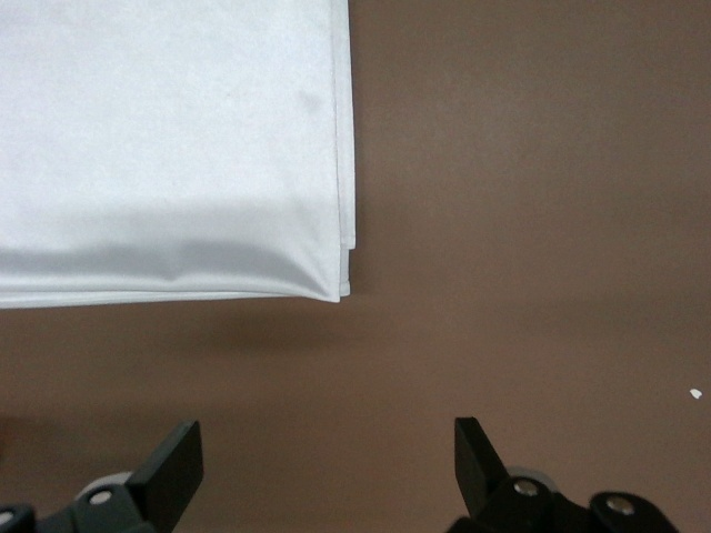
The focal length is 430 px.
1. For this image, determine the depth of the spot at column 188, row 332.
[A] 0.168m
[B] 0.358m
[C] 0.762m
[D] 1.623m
[B] 0.358m
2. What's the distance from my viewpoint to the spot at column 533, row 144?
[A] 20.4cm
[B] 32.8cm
[B] 32.8cm
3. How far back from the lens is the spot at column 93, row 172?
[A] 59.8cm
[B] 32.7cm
[B] 32.7cm
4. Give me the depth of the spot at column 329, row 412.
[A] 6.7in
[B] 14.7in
[B] 14.7in
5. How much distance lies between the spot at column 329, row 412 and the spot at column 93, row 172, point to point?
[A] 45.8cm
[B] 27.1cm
[B] 27.1cm
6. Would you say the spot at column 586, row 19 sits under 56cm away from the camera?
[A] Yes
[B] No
[A] Yes
